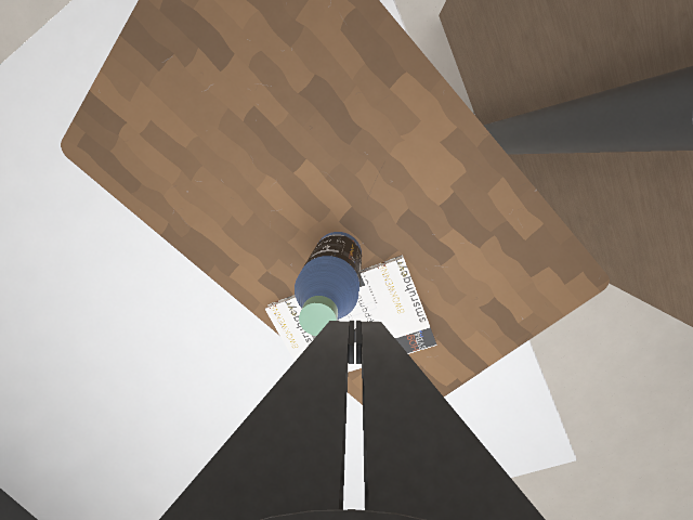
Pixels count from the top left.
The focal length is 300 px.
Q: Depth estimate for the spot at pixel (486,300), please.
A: approx. 397 mm
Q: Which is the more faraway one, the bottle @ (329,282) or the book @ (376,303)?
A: the book
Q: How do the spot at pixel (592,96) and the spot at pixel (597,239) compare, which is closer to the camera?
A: the spot at pixel (592,96)
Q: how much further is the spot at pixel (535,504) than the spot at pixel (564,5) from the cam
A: approx. 1241 mm
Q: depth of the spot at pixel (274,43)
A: approx. 318 mm
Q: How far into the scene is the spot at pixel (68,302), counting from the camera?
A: approx. 449 mm
